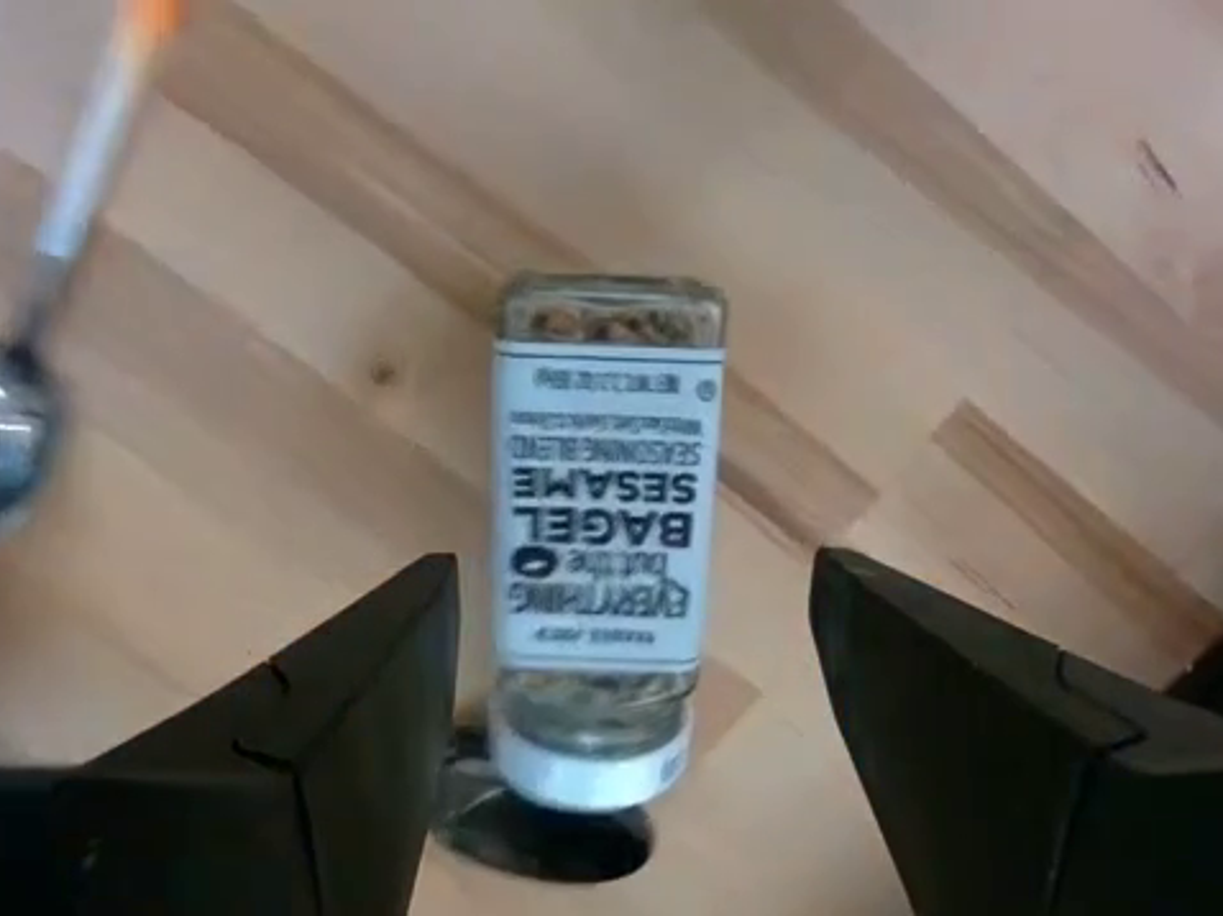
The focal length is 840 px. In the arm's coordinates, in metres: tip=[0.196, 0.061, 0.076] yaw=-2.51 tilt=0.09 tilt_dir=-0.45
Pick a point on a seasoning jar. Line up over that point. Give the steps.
Seasoning jar: at (605, 551)
Spot straight below the gripper: (642, 486)
Error right in the image: about -0.007 m
Error up in the image: about -0.013 m
Image right, in the arm's axes = (cos(yaw), sin(yaw)) = (cos(-2.51), sin(-2.51)) = (-0.807, -0.590)
Image up, in the arm's axes = (-sin(yaw), cos(yaw)) = (0.590, -0.807)
Move = error right * image right + error up * image up = -0.007 * (-0.807, -0.590) + (-0.013) * (0.590, -0.807) = (-0.002, 0.015) m
Goal = tip + move = (0.196, 0.061) + (-0.002, 0.015) = (0.194, 0.076) m
Distance to move = sqrt((-0.002)^2 + 0.015^2) = 0.015 m
Already lined up (within 0.02 m)? 0.015 < 0.02, so yes
